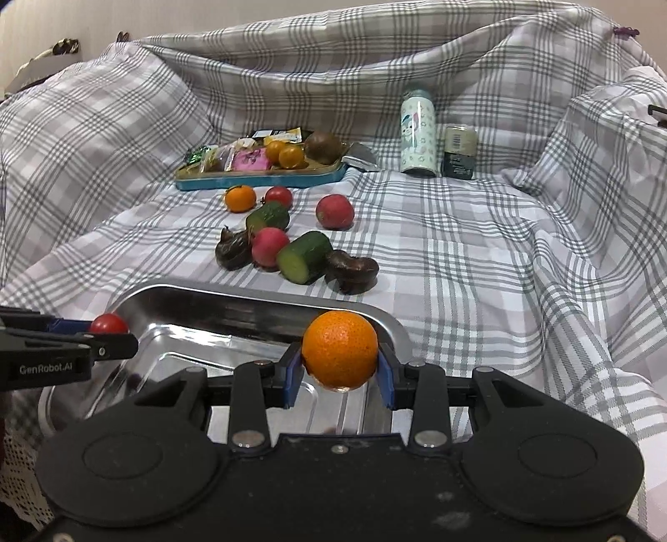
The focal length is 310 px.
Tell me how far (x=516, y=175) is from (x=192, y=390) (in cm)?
57.9

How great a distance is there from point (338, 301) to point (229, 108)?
590 mm

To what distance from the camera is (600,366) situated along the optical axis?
0.103 metres

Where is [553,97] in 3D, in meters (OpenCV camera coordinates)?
(0.369, -0.310, 0.381)

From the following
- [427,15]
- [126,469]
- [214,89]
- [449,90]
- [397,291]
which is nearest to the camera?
[126,469]

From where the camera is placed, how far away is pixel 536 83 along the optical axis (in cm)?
37.8

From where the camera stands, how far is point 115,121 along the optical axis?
16.23 inches

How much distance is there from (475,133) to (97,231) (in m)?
0.629

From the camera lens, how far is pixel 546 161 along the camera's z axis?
0.408 m

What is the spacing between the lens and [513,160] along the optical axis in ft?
1.576

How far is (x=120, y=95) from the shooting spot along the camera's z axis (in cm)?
42.7

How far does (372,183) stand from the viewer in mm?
464

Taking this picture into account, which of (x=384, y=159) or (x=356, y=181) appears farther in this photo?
(x=384, y=159)

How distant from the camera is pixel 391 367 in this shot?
0.109 metres

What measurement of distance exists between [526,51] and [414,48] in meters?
0.217

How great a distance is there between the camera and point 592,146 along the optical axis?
0.962 ft

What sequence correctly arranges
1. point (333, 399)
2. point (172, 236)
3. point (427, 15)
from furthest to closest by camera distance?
point (427, 15)
point (172, 236)
point (333, 399)

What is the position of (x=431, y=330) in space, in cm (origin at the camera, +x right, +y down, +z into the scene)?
(6.9, 4.2, 22.9)

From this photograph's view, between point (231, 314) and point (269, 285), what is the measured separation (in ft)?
0.152

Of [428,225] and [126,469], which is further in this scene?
[428,225]

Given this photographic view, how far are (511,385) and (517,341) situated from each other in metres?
0.166

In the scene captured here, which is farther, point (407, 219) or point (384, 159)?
point (384, 159)

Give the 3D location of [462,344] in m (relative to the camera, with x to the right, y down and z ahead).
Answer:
(0.092, 0.052, 0.220)
